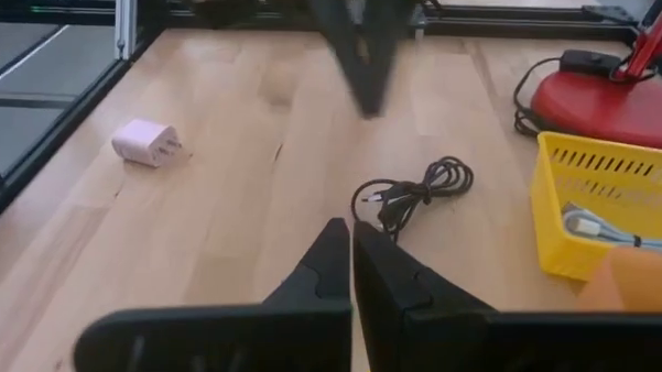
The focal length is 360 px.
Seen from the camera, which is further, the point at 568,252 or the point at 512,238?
the point at 512,238

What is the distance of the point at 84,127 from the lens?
38.8cm

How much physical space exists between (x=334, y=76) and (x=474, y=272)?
0.997ft

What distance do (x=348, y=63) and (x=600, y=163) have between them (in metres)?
0.265

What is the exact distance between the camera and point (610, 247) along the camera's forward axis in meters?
0.224

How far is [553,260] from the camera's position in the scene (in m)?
0.254

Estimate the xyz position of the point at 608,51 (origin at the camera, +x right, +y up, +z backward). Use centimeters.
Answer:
(40.4, 19.6, -52.1)

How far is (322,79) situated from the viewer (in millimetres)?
461

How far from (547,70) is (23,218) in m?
0.612

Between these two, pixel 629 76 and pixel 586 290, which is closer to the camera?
pixel 586 290

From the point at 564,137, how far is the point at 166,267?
1.093 ft

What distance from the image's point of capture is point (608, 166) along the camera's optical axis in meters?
0.298

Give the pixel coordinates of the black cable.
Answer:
(409,195)

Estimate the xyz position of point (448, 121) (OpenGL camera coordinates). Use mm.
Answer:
(132, 72, -403)

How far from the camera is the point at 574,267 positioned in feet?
0.822

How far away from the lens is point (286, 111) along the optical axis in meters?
0.412

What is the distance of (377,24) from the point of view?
0.476ft

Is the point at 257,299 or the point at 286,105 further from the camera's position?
the point at 286,105
